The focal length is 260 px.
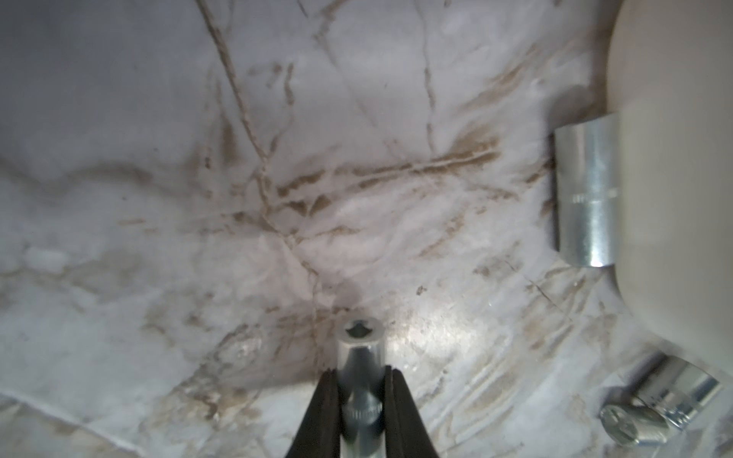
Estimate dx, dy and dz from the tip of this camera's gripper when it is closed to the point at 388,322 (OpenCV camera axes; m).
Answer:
(0.010, -0.019, 0.006)

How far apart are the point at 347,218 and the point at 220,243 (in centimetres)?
4.3

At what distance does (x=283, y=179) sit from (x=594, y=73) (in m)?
0.114

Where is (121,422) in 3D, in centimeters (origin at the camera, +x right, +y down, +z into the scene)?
(-9.0, 6.4, 9.5)

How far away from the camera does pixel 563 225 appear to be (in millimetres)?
96

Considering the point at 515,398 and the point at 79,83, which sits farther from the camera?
the point at 515,398

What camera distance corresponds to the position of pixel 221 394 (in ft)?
0.322

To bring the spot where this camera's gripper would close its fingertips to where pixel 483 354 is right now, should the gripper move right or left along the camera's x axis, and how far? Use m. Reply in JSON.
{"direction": "right", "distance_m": 0.052}

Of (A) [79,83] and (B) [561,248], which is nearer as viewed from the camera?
(A) [79,83]

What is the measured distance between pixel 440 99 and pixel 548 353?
0.367 feet

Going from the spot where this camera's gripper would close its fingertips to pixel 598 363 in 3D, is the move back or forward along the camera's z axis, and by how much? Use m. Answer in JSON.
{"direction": "forward", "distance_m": 0.025}

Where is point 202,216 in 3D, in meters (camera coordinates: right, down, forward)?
(-0.052, -0.007, 0.084)

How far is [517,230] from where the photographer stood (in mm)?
100

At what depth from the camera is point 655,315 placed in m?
0.092

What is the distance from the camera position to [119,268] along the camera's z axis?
3.29 inches

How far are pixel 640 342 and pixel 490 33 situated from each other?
0.146 m

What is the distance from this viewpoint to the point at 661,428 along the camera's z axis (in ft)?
0.381

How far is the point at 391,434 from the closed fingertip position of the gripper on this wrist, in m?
0.033

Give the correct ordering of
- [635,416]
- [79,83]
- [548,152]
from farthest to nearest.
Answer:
1. [635,416]
2. [548,152]
3. [79,83]

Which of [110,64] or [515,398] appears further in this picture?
[515,398]

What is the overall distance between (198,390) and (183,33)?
11.1cm

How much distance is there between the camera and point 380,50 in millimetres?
80

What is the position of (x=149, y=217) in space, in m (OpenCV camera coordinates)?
(-0.067, -0.006, 0.082)

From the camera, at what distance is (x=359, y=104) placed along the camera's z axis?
83mm

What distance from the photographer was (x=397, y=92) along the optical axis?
0.275 ft

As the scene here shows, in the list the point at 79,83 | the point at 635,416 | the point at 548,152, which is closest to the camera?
the point at 79,83
